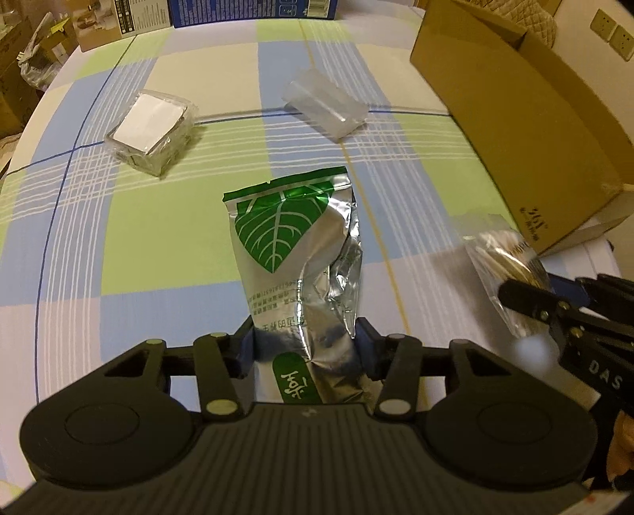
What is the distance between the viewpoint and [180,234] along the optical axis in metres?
0.210

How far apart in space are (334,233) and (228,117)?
0.196 m

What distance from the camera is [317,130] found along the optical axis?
0.890 ft

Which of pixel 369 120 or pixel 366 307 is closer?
pixel 366 307

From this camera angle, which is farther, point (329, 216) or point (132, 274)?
point (132, 274)

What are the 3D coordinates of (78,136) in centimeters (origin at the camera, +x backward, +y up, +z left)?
(-24.2, 13.2, 26.4)

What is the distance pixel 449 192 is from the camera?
10.09 inches

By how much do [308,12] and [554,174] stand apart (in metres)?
0.446

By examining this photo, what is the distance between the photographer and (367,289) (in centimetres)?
20.6

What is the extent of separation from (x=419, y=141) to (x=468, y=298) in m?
0.171

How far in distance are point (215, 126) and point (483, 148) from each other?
0.286 meters

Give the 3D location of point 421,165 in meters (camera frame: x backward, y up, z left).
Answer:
(-0.267, 0.084, -0.110)

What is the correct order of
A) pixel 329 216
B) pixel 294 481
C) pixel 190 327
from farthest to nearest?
pixel 190 327, pixel 329 216, pixel 294 481

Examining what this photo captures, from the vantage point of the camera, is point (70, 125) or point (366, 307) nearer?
point (366, 307)

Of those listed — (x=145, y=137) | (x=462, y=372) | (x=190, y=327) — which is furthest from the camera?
(x=145, y=137)

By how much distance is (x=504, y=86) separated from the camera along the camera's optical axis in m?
0.211

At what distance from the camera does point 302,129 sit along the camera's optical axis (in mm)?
269

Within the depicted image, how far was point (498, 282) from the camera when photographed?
0.511ft

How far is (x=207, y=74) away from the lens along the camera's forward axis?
0.298 meters

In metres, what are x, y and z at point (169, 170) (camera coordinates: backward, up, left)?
(-0.234, 0.071, 0.124)

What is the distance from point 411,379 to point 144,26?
0.584 m

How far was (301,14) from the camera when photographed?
382 millimetres

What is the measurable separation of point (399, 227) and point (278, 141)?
13.4 centimetres
